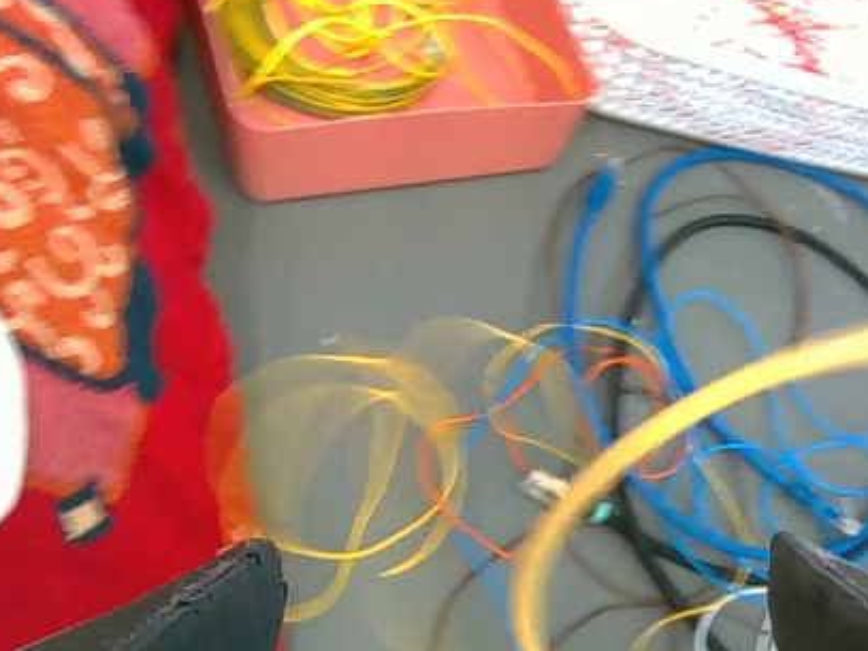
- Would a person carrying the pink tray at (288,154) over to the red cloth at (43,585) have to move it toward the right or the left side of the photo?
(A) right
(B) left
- B
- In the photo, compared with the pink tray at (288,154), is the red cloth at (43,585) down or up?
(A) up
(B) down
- B
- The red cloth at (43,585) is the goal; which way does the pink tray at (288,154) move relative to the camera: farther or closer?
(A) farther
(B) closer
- B
